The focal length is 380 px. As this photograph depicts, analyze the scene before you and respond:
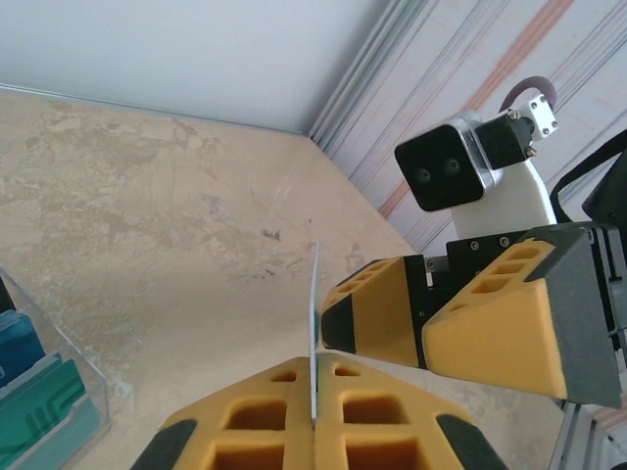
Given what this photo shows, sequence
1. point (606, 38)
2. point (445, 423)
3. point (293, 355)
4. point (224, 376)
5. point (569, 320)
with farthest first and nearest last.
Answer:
1. point (606, 38)
2. point (293, 355)
3. point (224, 376)
4. point (569, 320)
5. point (445, 423)

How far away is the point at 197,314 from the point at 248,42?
1.804ft

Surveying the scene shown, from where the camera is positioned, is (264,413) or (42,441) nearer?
(264,413)

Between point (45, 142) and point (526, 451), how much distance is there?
69.1 centimetres

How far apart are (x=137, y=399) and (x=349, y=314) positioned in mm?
204

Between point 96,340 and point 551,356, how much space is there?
1.023 ft

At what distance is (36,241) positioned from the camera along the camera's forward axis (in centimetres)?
33.6

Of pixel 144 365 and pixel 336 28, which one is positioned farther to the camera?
pixel 336 28

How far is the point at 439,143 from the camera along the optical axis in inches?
7.33

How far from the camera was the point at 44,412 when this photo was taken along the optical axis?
0.221 metres

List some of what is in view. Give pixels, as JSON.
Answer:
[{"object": "clear box", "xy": [50, 386]}, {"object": "card", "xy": [315, 313]}]

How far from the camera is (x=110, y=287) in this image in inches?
13.43

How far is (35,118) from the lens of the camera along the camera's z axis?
1.473 ft

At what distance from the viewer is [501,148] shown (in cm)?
17.7

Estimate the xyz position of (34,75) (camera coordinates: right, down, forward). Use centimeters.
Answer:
(-39.8, -22.7, 54.6)

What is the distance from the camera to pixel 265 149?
2.347ft

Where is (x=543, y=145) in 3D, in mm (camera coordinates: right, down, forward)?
(399, -149, 646)

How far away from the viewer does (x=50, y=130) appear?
447mm
